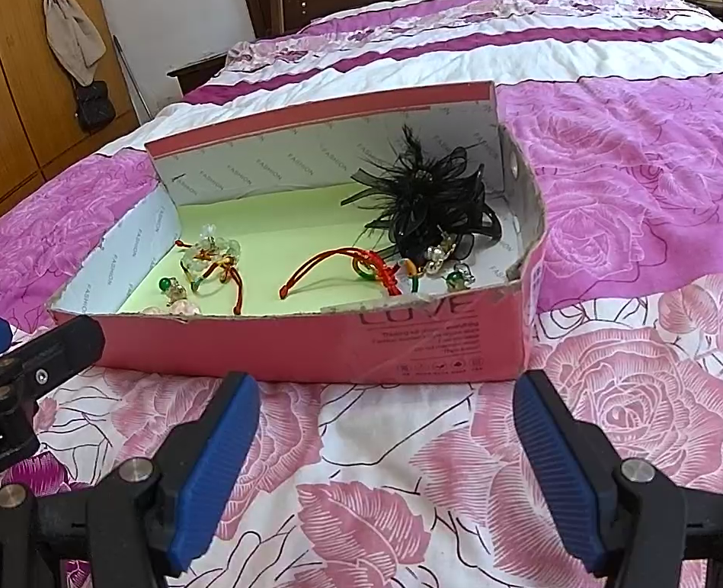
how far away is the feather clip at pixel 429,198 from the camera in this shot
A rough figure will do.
26 cm
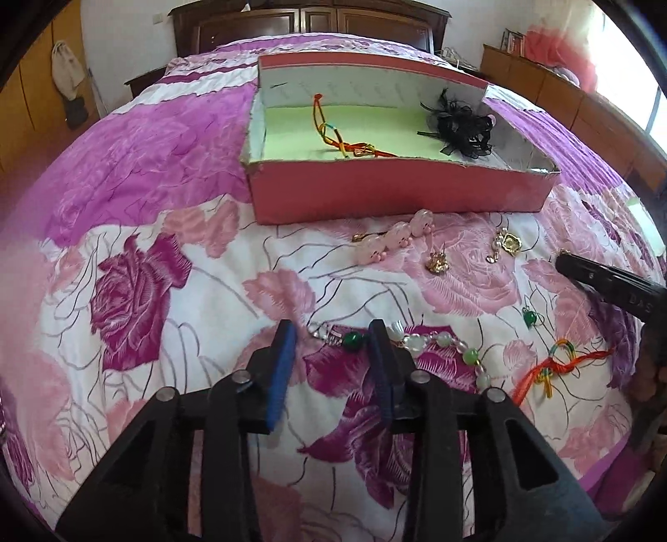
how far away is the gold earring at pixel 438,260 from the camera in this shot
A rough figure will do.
15 cm
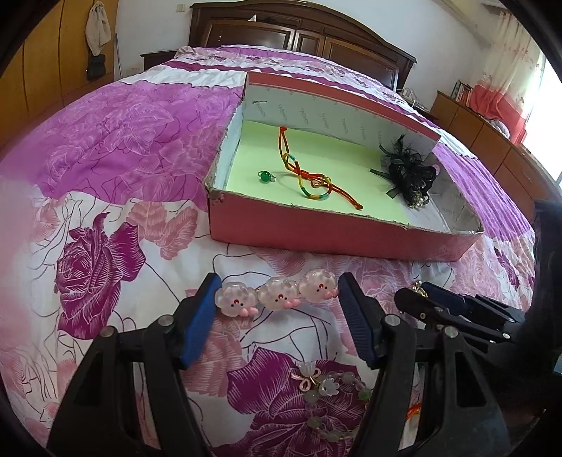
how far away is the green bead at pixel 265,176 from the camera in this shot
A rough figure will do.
20 cm
